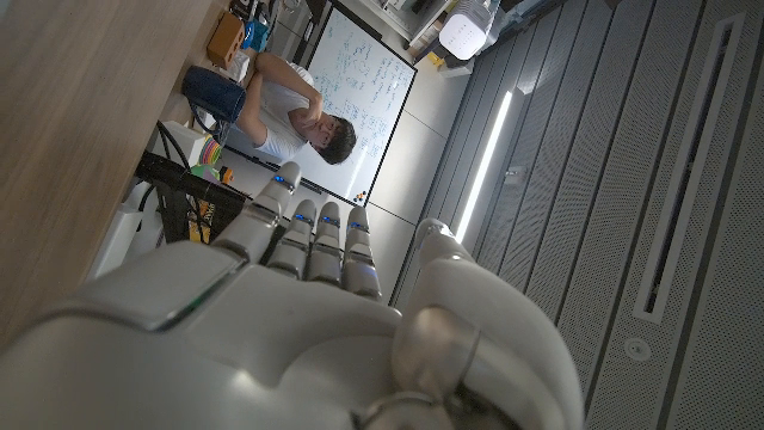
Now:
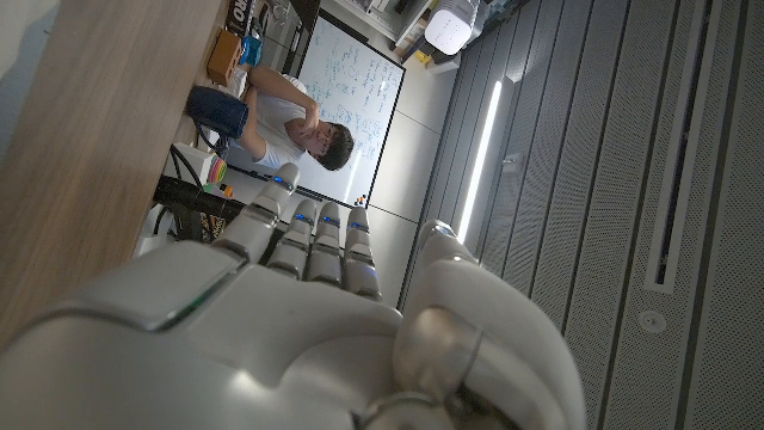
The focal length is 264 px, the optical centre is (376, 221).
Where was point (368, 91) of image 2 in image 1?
[377, 88]
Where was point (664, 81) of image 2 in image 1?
[674, 108]
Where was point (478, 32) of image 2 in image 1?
[493, 40]
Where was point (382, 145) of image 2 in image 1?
[387, 143]
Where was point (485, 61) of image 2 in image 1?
[498, 70]
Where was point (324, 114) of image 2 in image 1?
[330, 106]
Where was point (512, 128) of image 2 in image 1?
[518, 140]
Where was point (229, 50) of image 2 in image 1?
[231, 33]
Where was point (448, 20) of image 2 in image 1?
[463, 25]
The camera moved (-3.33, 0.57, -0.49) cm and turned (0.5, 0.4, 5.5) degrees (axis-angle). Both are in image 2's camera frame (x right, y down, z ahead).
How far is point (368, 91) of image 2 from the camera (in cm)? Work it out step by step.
Same point in image 1: (377, 88)
Lens distortion: small, but non-square pixels can throw off triangulation
Depth ≈ 215.1 cm
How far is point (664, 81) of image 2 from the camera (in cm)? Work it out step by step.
Same point in image 1: (674, 108)
Lens distortion: small, but non-square pixels can throw off triangulation
Depth ≈ 118.7 cm
